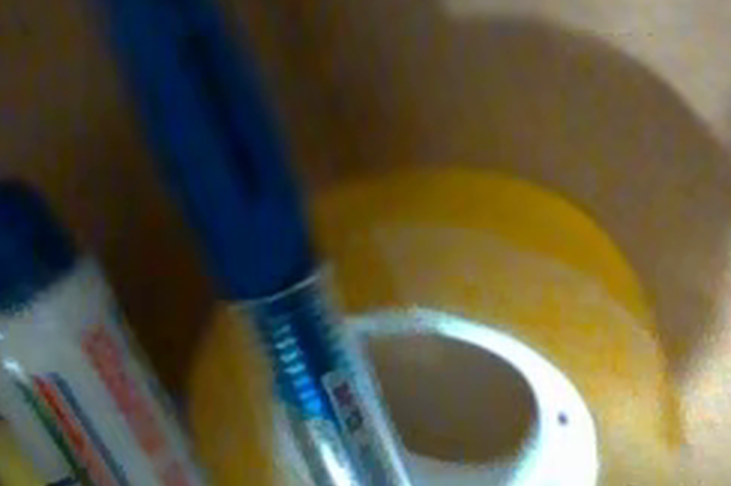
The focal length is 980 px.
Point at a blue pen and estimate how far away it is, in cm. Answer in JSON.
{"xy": [178, 55], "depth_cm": 9.8}
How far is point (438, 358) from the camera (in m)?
0.124
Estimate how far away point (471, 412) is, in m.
0.127
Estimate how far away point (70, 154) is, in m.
0.124
